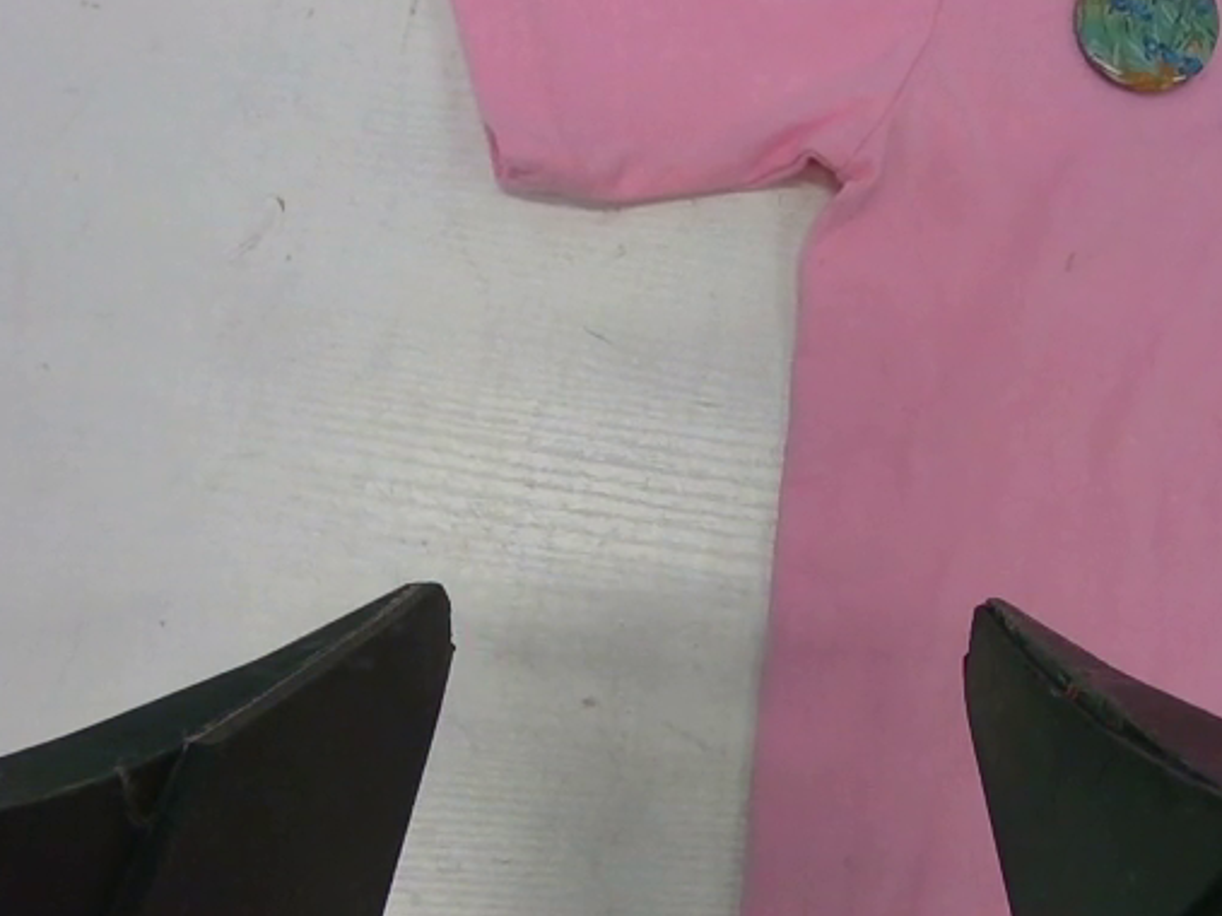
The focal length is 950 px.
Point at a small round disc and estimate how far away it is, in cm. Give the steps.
Position in the image: (1146, 15)
Endpoints: (1073, 21), (1218, 21)
Size in pixels = 1218 − 1073 = 145 px
True size ≈ 4.5 cm
Distance from the camera = focal length × true size / size in pixels = 950 × 4.5 / 145 = 29.5 cm
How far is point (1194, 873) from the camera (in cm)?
7.4
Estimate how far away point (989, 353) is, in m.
0.267
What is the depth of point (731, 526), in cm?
25.7
